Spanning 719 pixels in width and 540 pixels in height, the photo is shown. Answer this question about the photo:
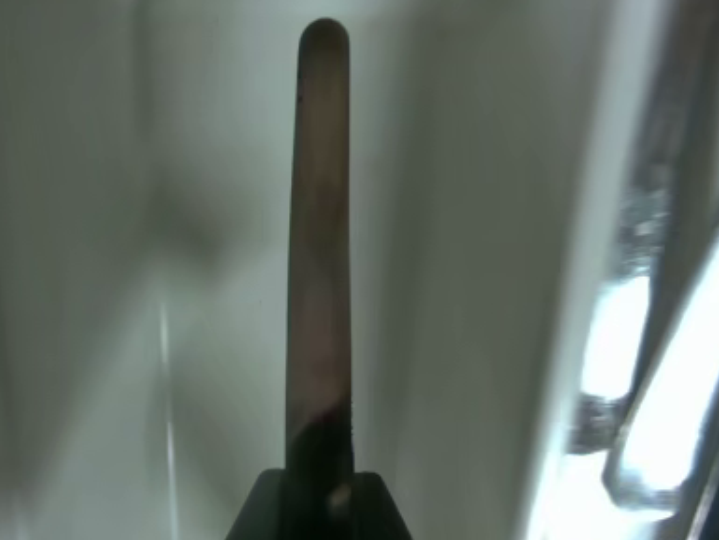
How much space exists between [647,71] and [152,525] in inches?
5.61

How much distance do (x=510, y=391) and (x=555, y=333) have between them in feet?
0.05

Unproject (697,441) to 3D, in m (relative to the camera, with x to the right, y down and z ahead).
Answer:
(0.077, 0.040, 0.144)

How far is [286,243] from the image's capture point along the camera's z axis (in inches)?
4.90

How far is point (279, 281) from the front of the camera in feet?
0.42

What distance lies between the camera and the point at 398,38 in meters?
0.11

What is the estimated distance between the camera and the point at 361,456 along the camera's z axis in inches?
5.54

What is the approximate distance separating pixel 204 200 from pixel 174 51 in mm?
29

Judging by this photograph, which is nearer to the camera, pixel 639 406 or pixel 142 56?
pixel 142 56

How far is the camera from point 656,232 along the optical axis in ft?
0.42

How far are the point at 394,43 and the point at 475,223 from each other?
3.9 cm

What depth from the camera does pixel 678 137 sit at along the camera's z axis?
0.12m

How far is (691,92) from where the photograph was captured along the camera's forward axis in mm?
120

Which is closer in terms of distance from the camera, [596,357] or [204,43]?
[204,43]

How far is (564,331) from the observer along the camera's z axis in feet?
0.44

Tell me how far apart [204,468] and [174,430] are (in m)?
0.01

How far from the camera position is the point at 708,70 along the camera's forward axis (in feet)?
0.39

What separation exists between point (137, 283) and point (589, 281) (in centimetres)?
9.4

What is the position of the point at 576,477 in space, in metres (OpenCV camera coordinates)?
(0.051, 0.049, 0.147)

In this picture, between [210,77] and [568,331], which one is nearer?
[210,77]

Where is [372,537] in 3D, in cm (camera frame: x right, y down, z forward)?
(0.1, 3.1, 7.0)
